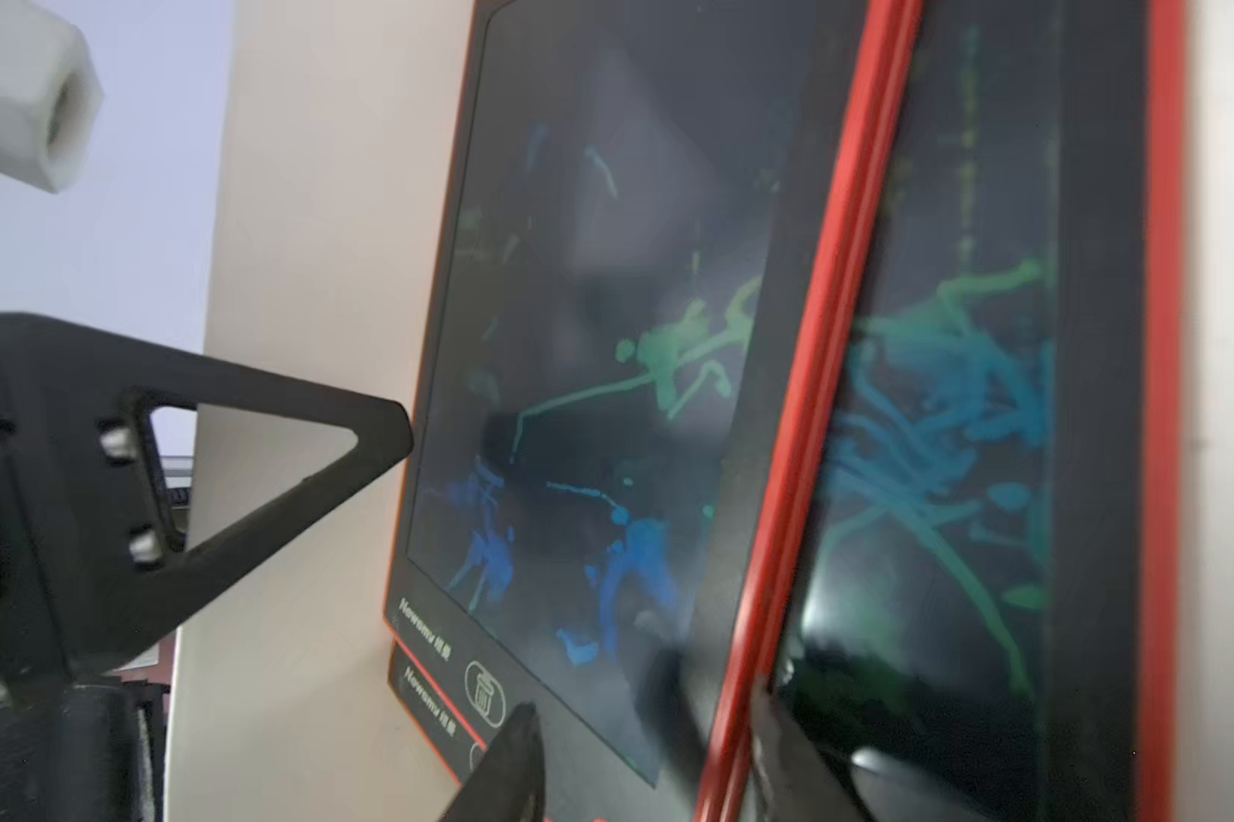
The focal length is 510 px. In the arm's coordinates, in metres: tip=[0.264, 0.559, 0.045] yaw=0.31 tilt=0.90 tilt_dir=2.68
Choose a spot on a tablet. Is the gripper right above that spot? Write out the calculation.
Tablet: at (670, 155)
Going straight down, the gripper lands at: (678, 713)
Offset right in the image ≈ 0.000 m
Offset up in the image ≈ 0.112 m
Image right, in the arm's axes = (cos(yaw), sin(yaw)) = (cos(0.31), sin(0.31)) = (0.952, 0.305)
Image up, in the arm's axes = (-sin(yaw), cos(yaw)) = (-0.305, 0.952)
Move = offset right × image right + offset up × image up = 0.000 × (0.952, 0.305) + 0.112 × (-0.305, 0.952) = (-0.034, 0.107) m
Target = tip + move = (0.264, 0.559) + (-0.034, 0.107) = (0.230, 0.666) m
Length of the move = √((-0.034)² + 0.107²) = 0.112 m
Lined up (within 0.02 m)? 0.112 ≥ 0.02, so no
